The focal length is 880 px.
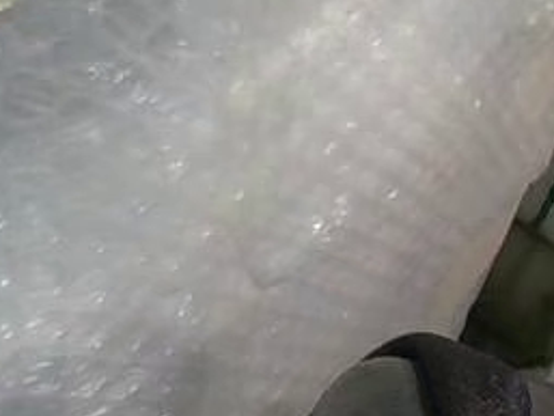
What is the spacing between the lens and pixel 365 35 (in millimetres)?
196

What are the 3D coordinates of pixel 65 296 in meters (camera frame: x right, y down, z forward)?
(-0.036, 0.016, 0.157)

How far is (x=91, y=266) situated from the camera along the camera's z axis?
159 millimetres

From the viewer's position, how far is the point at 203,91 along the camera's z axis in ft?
0.54

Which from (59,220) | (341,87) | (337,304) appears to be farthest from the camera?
(337,304)

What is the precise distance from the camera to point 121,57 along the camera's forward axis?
0.15 meters

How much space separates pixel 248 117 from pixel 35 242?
5.1 centimetres

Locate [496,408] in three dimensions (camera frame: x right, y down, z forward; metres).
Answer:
(0.022, 0.020, 0.083)

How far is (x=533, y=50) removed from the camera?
26.9 centimetres

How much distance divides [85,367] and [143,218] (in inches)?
1.19

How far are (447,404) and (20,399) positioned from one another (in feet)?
0.32

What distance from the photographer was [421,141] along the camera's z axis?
9.23 inches

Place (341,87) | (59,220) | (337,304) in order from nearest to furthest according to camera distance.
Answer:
1. (59,220)
2. (341,87)
3. (337,304)

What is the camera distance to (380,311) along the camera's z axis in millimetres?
267

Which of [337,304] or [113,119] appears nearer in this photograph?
[113,119]

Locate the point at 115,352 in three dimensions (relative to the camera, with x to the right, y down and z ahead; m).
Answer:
(-0.031, 0.028, 0.172)

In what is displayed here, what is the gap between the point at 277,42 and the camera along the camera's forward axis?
0.575 feet

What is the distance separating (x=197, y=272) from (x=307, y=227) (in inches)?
1.40

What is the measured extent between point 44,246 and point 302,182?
68 mm

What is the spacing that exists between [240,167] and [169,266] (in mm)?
24

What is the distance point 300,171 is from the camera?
0.20 m

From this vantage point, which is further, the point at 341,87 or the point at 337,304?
the point at 337,304
